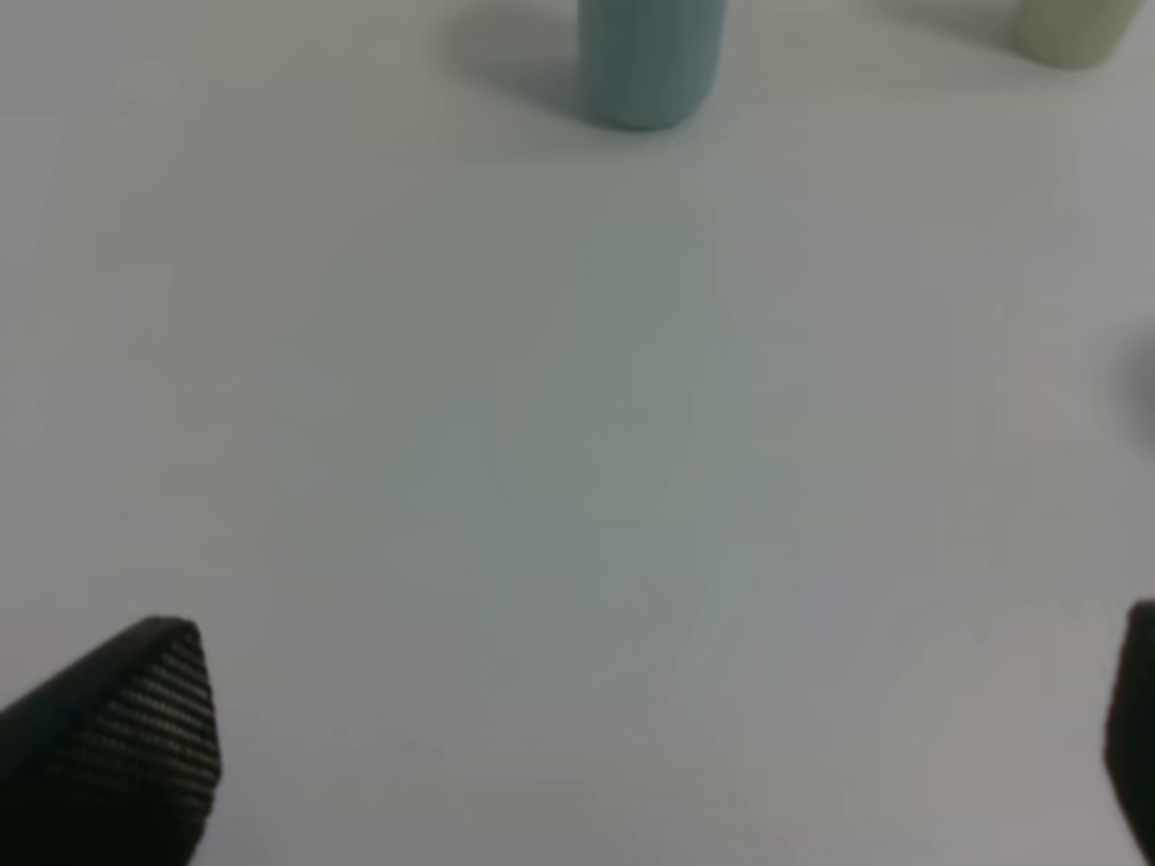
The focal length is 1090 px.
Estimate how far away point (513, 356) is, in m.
0.402
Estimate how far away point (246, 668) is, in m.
0.325
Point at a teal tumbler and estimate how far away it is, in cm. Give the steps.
Position in the image: (652, 53)
Opposite edges: (582, 64), (717, 64)
Apparent span = 717 - 582 = 135 px
Physical span ~ 5.7 cm
Distance = focal length * physical span / apparent span = 1090 * 5.7 / 135 = 46.0 cm
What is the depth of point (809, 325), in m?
0.410
